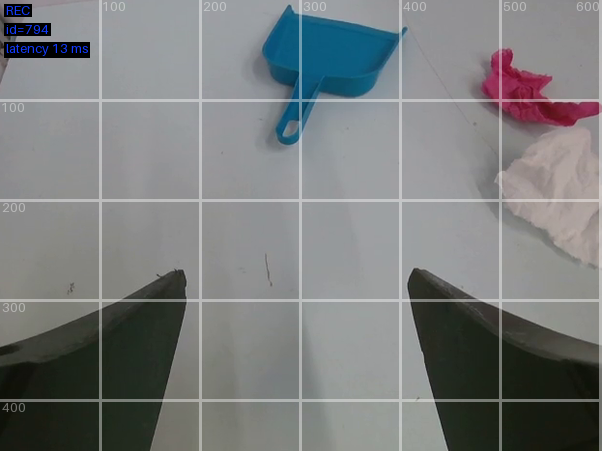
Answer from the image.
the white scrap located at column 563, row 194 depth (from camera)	10 inches.
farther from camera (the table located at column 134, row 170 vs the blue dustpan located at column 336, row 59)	The blue dustpan.
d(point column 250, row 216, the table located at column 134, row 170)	4 inches.
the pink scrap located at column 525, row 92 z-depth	13 inches.
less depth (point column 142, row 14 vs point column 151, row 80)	Point column 151, row 80.
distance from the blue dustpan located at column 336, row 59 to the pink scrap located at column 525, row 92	7 inches.
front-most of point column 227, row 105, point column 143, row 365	Point column 143, row 365.
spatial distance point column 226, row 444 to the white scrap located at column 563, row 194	11 inches.
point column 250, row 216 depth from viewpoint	11 inches.
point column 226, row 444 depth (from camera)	8 inches.
